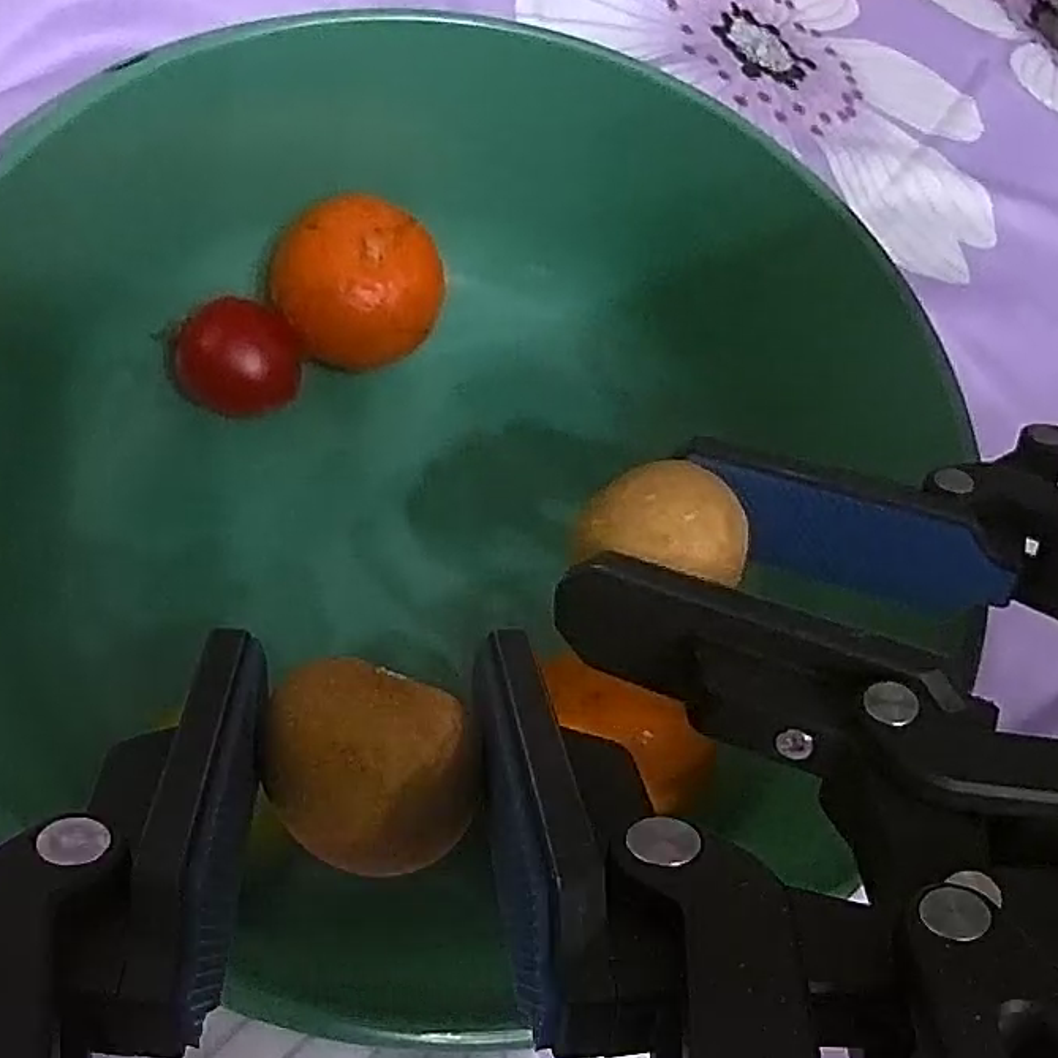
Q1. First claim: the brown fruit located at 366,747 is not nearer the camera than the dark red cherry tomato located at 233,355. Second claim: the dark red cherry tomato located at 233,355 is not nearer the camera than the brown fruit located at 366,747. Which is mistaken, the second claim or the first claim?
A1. the first claim

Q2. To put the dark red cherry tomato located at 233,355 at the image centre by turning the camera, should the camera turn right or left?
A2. left

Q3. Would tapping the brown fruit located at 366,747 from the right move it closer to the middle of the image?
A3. no

